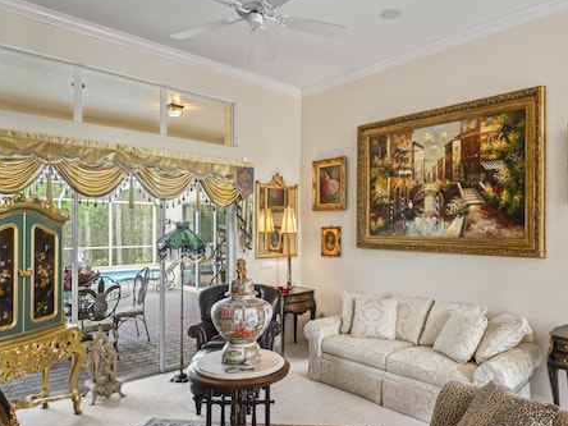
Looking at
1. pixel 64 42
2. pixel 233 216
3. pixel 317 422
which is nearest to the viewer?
pixel 317 422

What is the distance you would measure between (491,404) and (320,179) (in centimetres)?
417

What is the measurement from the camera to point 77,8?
4.06 meters

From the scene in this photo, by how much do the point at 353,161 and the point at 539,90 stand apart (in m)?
2.29

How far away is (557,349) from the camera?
9.97 feet

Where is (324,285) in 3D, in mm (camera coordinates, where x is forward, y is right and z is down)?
(5687, 550, 970)

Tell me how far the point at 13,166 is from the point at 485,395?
3.95m

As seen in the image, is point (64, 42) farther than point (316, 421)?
Yes

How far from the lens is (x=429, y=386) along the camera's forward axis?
3417mm

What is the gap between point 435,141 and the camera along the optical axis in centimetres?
440

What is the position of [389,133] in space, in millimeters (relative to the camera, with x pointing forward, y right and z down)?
(4884, 1230, -918)

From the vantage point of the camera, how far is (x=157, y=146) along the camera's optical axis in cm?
483

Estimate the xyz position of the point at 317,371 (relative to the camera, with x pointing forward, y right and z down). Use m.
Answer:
(4.40, 0.36, 1.63)

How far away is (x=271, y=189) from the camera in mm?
5792

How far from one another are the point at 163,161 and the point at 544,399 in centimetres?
432

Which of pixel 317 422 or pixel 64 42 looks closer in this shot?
pixel 317 422

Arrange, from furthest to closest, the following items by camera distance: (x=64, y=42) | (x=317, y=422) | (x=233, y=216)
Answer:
(x=233, y=216) → (x=64, y=42) → (x=317, y=422)

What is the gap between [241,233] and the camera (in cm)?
541

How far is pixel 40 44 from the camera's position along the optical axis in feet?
13.6

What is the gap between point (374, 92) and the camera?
5123 millimetres

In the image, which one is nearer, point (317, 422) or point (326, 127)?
point (317, 422)

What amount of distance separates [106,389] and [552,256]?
4.10 metres

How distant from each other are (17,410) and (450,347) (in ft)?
11.9
